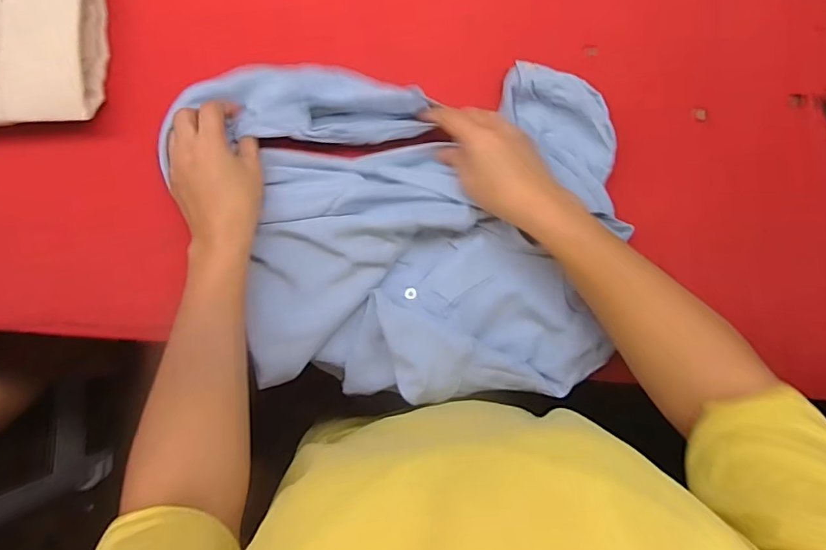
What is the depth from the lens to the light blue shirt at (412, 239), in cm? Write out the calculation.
Opposite edges: (158, 163), (613, 163)
Physical size parallel to the image plane ≈ 40.3 cm
Apparent size = 613 − 158 = 455 px
Focal length ≈ 510 px
Depth = focal length × physical size / apparent size = 510 × 40.3 / 455 = 45.2 cm
